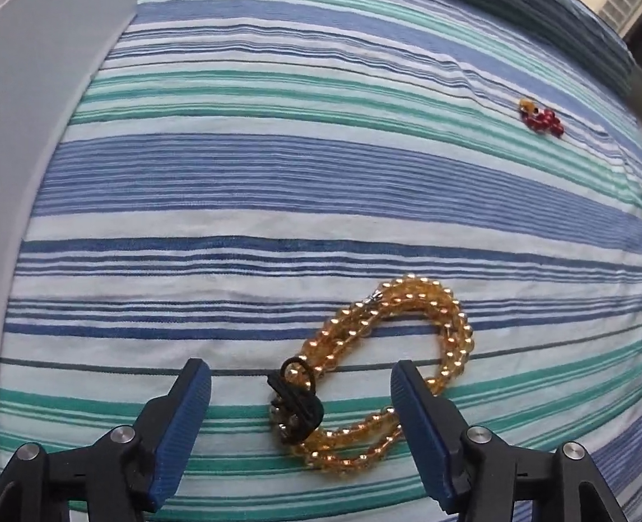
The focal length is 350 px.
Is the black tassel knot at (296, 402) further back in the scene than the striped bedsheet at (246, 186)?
No.
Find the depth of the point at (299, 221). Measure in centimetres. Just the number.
16.3
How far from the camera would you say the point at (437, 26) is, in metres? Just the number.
0.324
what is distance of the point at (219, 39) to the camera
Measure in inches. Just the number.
8.5
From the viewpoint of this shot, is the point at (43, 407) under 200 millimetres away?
Yes.
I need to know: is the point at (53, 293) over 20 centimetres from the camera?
No.
